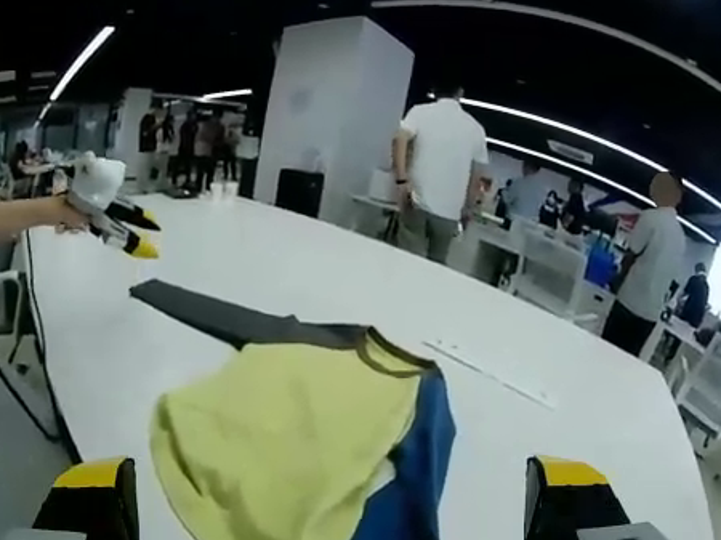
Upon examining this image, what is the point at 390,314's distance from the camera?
71.9 cm

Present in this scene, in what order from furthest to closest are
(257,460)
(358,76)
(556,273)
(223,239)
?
(358,76) > (556,273) > (223,239) > (257,460)

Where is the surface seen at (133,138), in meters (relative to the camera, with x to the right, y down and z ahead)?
(-3.823, -2.455, 4.629)

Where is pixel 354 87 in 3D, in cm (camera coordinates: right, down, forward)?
(-1.8, -166.5, 276.1)

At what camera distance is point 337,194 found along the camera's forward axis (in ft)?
10.256

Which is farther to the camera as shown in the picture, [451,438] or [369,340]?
[369,340]

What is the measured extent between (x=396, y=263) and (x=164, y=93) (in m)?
5.855

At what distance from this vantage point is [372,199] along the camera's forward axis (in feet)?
9.269

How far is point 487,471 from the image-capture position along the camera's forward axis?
13.48 inches

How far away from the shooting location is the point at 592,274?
6.633 feet

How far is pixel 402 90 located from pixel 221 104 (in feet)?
9.989

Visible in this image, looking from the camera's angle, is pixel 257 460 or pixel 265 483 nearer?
pixel 265 483

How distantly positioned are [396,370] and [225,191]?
58.96 inches

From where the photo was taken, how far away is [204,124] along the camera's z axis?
4586 millimetres

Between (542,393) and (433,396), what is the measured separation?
0.264m

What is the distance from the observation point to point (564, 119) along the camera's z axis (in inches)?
153.00

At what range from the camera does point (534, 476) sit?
8.7 cm

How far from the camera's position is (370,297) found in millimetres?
784

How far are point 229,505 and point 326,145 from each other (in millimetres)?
3022

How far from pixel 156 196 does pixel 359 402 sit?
5.290 feet

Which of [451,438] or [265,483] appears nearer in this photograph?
[265,483]

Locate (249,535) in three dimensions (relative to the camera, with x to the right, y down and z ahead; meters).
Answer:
(-0.089, 0.218, 0.205)

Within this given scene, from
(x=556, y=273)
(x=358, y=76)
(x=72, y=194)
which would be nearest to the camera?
(x=72, y=194)
